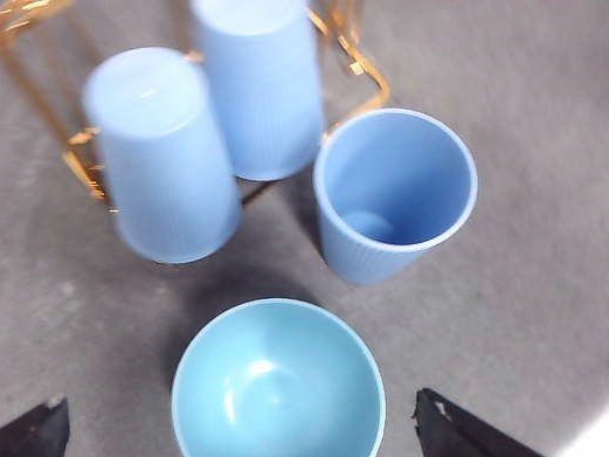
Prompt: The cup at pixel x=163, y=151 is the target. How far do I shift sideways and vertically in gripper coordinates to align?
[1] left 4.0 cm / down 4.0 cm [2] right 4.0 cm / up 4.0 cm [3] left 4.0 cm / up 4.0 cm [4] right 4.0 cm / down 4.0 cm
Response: 3

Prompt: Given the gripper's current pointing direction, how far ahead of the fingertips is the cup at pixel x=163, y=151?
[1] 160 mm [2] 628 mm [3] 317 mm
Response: 1

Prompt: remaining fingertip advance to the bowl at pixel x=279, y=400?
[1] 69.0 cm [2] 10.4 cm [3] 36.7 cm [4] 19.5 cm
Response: 4

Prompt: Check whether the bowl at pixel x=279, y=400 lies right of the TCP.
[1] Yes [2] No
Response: 1

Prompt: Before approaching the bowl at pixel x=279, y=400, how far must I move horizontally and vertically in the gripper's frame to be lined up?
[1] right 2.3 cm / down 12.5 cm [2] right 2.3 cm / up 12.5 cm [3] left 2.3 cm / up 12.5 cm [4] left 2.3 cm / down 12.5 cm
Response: 1

